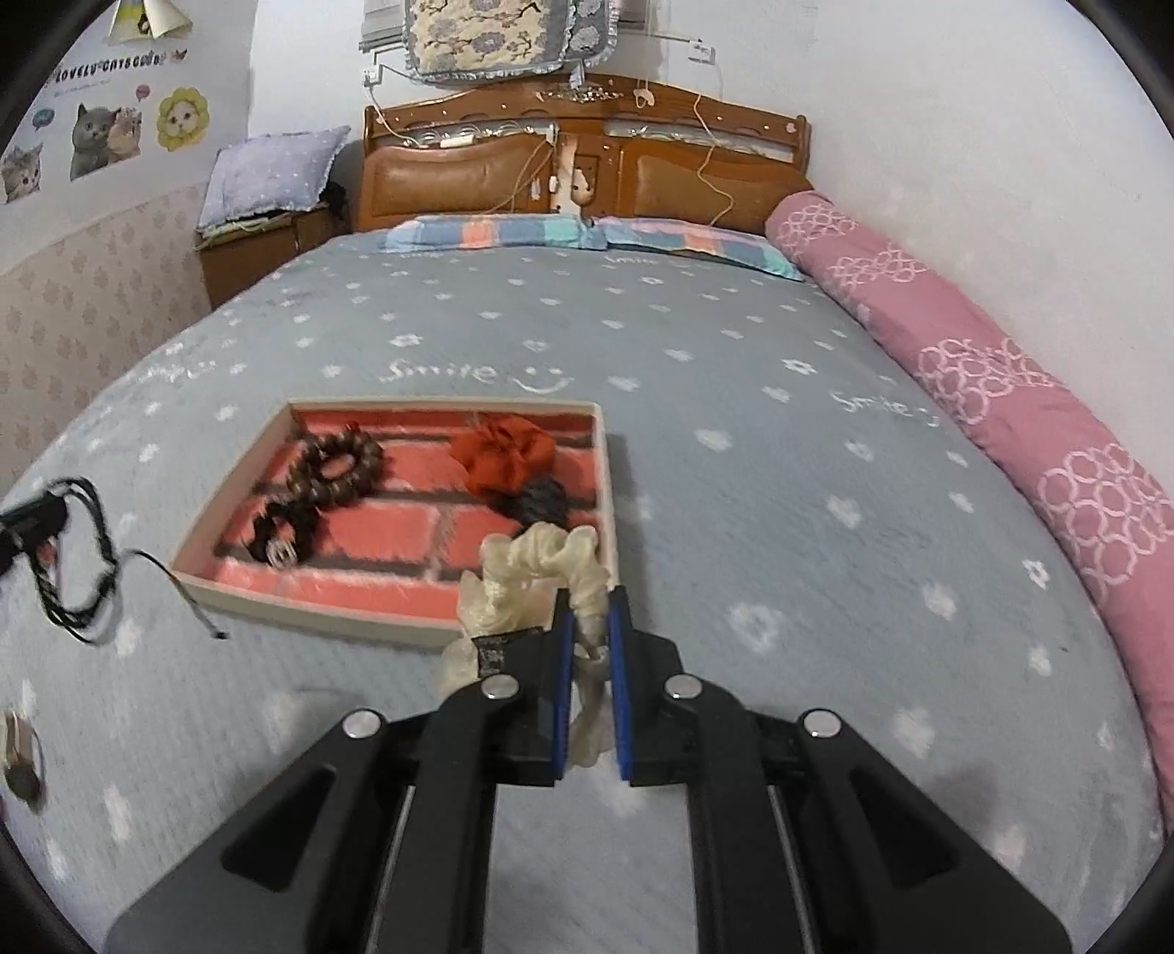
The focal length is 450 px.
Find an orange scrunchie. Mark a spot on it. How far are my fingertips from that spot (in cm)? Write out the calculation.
Where the fingertips would meet: at (592, 606), depth ~ 12.9 cm
Orange scrunchie: at (507, 452), depth ~ 34.1 cm
Ahead = object depth - fingertip depth = 34.1 - 12.9 = 21.2 cm
Right of the fingertips ~ -6.3 cm
Down from the fingertips ~ -5.9 cm
Distance = sqrt(ahead**2 + right**2 + down**2) = sqrt(21.2**2 + (-6.3)**2 + (-5.9)**2) = 22.9 cm
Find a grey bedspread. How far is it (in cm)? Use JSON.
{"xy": [821, 544], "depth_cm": 33.9}
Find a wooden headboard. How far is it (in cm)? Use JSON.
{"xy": [536, 144], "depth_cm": 132.8}
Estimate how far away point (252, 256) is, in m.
1.254
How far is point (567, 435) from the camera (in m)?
0.432
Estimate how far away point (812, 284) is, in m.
1.157
